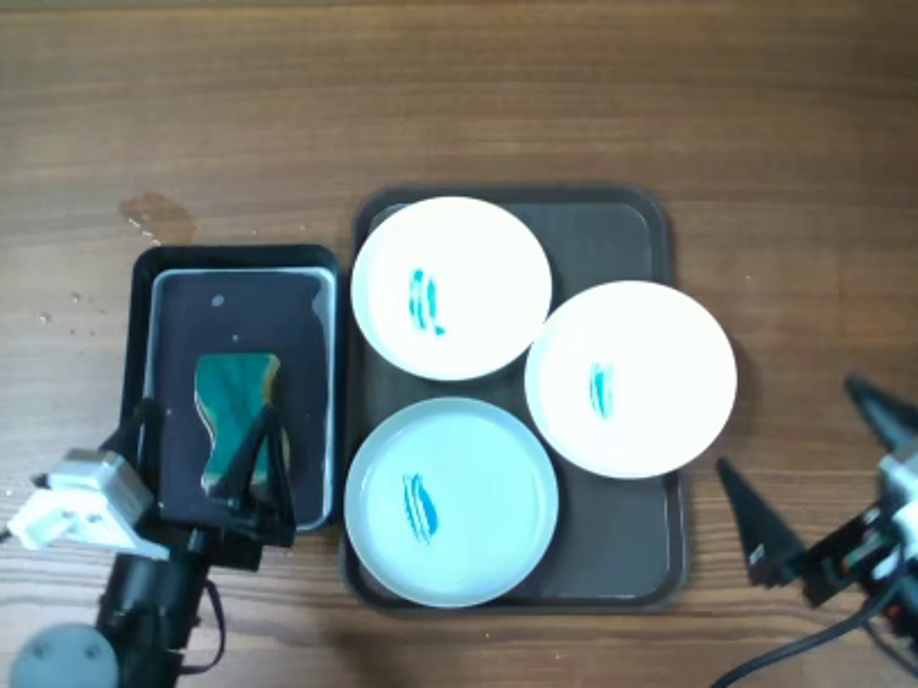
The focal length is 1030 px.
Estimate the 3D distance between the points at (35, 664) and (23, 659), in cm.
0.7
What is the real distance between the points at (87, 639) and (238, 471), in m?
0.130
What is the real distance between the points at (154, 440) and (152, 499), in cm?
4.1
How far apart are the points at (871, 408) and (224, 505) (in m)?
0.394
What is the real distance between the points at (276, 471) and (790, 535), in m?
0.313
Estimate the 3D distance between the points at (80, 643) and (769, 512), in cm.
38.1
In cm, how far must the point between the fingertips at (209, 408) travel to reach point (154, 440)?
5.3
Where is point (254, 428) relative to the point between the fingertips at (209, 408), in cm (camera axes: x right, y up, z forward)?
3.8, -1.3, -3.9
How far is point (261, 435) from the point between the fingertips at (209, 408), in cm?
5.8
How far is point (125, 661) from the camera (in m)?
0.547
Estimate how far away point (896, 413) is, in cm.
60.6
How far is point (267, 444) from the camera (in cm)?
65.7
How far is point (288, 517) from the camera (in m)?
0.652
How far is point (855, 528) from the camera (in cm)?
56.6
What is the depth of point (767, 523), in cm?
57.9
